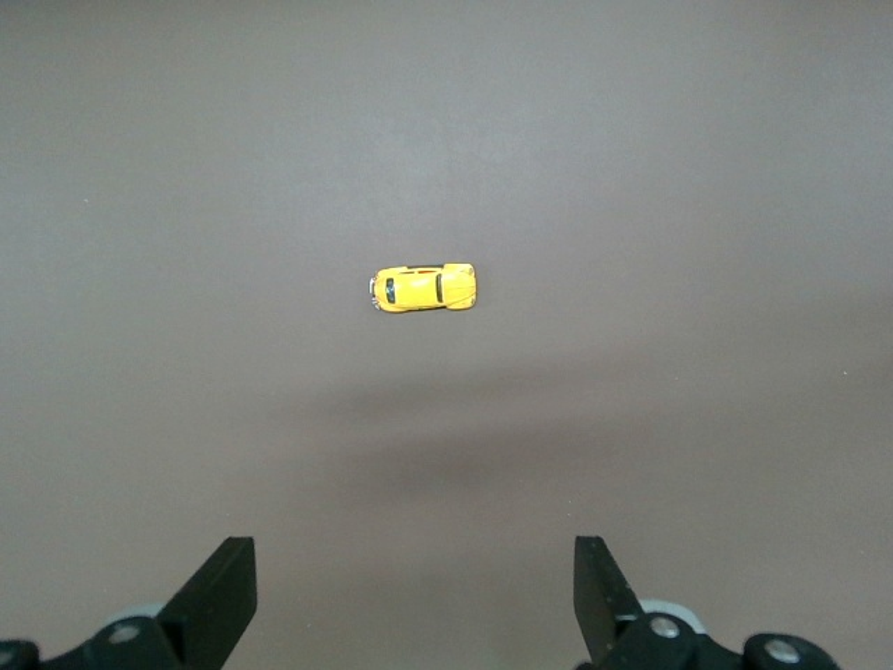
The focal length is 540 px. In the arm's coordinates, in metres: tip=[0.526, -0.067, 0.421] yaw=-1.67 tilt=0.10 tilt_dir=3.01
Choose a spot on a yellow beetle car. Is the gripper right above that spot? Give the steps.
Yellow beetle car: at (422, 289)
Where the gripper would land: (442, 323)
Error right in the picture: about -0.020 m
Error up in the picture: about 0.039 m
Picture right, in the arm's axes = (cos(yaw), sin(yaw)) = (cos(-1.67), sin(-1.67)) = (-0.099, -0.995)
Picture up, in the arm's axes = (-sin(yaw), cos(yaw)) = (0.995, -0.099)
Move = error right * picture right + error up * picture up = -0.020 * (-0.099, -0.995) + 0.039 * (0.995, -0.099) = (0.041, 0.016) m
New position = tip + move = (0.526, -0.067) + (0.041, 0.016) = (0.567, -0.051) m
Length of the move = sqrt(0.041^2 + 0.016^2) = 0.044 m
Lined up (within 0.02 m)? 0.044 >= 0.02, so no
